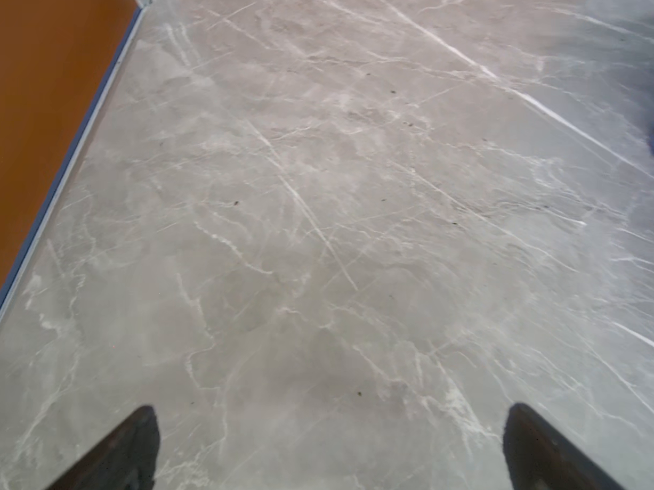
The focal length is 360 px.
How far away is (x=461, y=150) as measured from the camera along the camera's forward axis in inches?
11.36

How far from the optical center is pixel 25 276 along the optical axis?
302 mm

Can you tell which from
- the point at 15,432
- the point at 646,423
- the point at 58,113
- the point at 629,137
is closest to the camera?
the point at 646,423

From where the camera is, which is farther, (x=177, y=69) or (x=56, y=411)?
(x=177, y=69)

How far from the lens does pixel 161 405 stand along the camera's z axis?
0.243m

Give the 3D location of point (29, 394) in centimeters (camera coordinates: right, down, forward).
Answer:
(-20.5, 9.6, 25.9)

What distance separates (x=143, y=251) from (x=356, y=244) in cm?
17.1

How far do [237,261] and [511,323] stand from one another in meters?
0.196

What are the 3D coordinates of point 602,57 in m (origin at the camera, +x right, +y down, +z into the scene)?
(0.247, -0.157, 0.305)

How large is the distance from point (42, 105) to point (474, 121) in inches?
16.98

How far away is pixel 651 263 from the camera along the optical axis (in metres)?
0.232

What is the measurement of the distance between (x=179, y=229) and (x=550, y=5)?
0.408 m

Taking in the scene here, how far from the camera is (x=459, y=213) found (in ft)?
0.874

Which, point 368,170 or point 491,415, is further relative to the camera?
point 368,170

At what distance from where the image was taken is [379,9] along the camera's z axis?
14.72 inches

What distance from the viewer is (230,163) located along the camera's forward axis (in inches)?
12.48

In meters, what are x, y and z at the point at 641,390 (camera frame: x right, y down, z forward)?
(0.181, 0.078, 0.206)

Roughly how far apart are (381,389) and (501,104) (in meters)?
0.242

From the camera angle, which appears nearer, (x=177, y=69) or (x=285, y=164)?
(x=285, y=164)

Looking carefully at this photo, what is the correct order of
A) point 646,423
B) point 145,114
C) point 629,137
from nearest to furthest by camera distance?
point 646,423
point 629,137
point 145,114

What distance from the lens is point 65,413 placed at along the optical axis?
0.250m

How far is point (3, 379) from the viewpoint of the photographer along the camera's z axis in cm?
26.6

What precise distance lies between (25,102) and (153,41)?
0.463 ft
